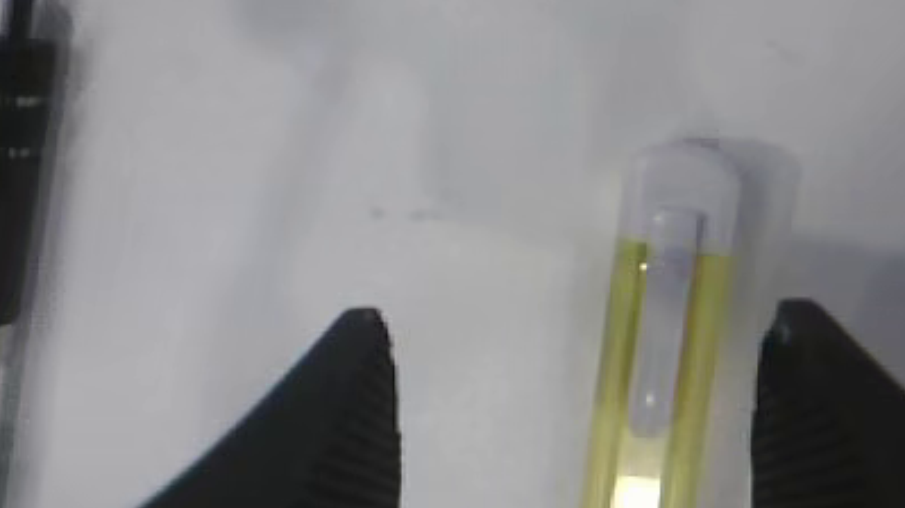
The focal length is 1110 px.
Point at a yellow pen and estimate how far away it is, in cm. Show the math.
Location: (681, 187)
Edges: (595, 412), (703, 427)
Size in the image = √((703 - 595)² + (427 - 412)²) = 109 px
Actual size ≈ 1.5 cm
Distance = focal length × actual size / size in the image = 1110 × 1.5 / 109 = 15.3 cm
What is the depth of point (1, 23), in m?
0.169
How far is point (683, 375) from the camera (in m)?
0.147
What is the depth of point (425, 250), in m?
0.160
